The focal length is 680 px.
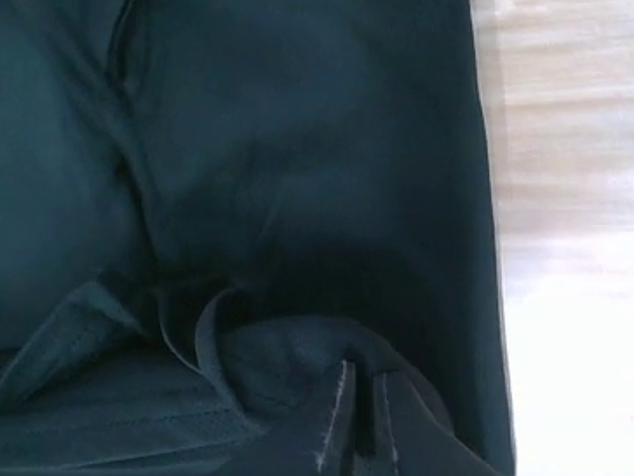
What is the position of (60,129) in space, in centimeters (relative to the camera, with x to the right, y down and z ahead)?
(-7.5, -3.1, 21.1)

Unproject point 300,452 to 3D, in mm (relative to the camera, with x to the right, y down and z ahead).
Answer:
(-2, 29, 90)

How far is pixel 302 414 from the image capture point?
107mm

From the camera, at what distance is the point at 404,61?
17.1cm

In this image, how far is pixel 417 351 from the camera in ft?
0.626

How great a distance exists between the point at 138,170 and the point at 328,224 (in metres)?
0.058

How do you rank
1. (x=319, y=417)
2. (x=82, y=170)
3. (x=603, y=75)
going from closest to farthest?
(x=319, y=417), (x=603, y=75), (x=82, y=170)

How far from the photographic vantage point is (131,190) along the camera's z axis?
208mm

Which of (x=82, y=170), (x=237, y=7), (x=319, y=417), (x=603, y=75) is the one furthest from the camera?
(x=82, y=170)

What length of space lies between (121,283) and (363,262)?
0.230ft

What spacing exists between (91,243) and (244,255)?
0.053 m

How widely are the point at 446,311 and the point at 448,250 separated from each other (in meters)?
0.017

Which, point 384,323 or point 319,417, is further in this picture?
point 384,323

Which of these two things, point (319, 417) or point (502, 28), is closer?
point (319, 417)

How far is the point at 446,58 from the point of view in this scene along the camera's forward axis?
16.8 centimetres

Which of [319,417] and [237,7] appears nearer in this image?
[319,417]

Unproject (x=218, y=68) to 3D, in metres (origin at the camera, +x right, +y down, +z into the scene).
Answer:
(-0.026, -0.045, 0.188)

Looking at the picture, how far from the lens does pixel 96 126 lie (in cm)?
20.5

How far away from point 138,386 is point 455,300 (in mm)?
89

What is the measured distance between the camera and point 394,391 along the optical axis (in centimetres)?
12.0

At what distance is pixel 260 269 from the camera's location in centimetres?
19.9

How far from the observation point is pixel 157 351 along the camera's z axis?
0.193 metres

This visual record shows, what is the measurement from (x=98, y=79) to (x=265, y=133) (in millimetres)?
50
